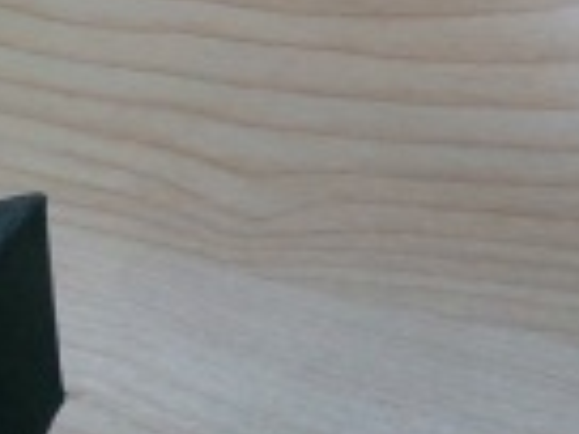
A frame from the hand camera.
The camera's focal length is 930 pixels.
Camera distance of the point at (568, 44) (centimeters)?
approximately 16.8 cm
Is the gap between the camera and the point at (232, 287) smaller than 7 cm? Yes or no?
no
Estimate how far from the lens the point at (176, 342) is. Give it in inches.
approximately 5.7 in
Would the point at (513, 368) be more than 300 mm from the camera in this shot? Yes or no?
no
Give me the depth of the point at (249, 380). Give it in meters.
approximately 0.139 m
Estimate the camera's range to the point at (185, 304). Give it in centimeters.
approximately 14.7 cm
